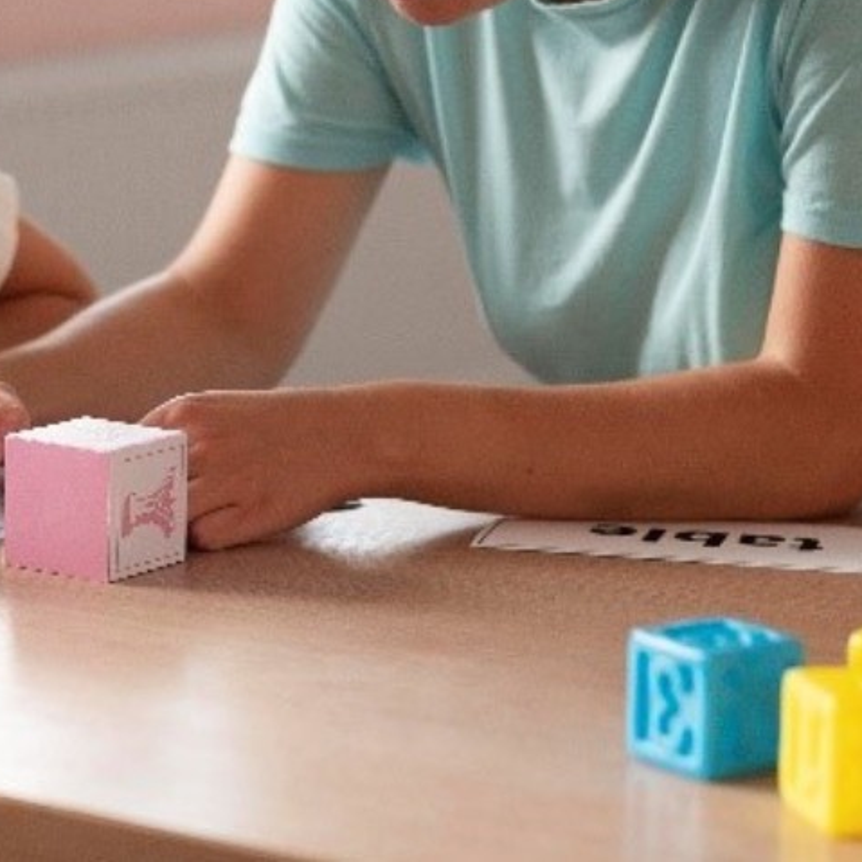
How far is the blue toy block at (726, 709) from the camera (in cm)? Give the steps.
Endpoints: (624, 660), (805, 660)
Real size ≈ 7.0 cm
Apparent size = 805 - 624 = 181 px
Focal length ≈ 3180 px
Depth = focal length * real size / apparent size = 3180 * 7.0 / 181 = 123.0 cm
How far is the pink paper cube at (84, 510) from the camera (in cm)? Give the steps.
Endpoints: (3, 499), (189, 499)
Real size ≈ 9.1 cm
Apparent size = 189 - 3 = 186 px
Depth = focal length * real size / apparent size = 3180 * 9.1 / 186 = 155.6 cm
